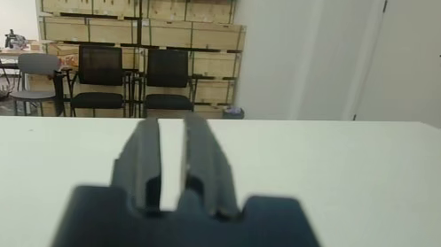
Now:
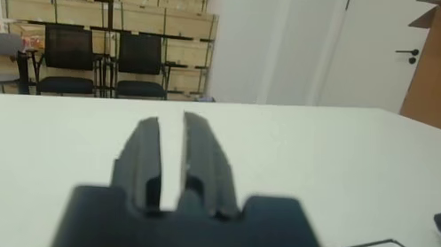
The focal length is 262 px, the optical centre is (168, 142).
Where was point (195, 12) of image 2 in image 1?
[222, 24]
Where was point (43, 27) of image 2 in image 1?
[77, 46]
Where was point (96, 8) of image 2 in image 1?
[126, 26]
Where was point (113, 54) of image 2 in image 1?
[141, 69]
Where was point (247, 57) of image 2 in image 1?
[276, 66]
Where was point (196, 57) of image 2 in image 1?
[224, 68]
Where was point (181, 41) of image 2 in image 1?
[208, 53]
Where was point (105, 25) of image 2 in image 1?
[134, 41]
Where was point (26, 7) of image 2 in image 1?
[62, 28]
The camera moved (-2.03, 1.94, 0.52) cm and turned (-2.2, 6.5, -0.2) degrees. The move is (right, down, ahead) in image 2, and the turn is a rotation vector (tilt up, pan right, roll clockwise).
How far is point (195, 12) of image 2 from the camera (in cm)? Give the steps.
Match in image 1: (222, 24)
Lens distortion: small
Corrected for the turn = (222, 24) rotated by (2.2, -6.5, 0.2) degrees = (193, 14)
Parallax in x = 193 - 195 = -2 px, too small to triangulate
Depth by eye ≈ 246.3 cm
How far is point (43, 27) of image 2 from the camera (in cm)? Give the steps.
Match in image 1: (77, 46)
Lens distortion: small
Corrected for the turn = (77, 46) rotated by (2.2, -6.5, 0.2) degrees = (41, 29)
Parallax in x = 41 - 43 = -2 px, too small to triangulate
Depth by eye ≈ 226.3 cm
